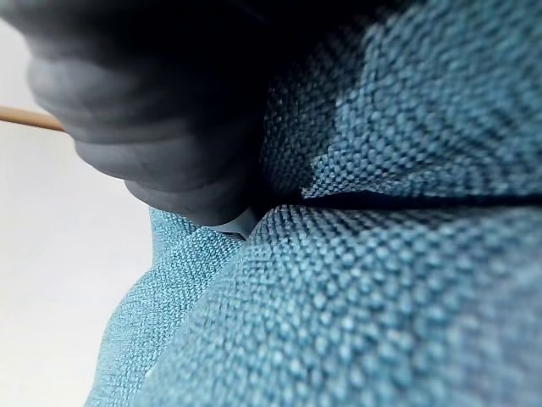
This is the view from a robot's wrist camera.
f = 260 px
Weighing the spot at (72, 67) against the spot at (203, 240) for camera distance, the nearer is the spot at (72, 67).
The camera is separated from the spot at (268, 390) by 0.044 meters.
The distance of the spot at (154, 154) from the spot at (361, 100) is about 0.043 meters.
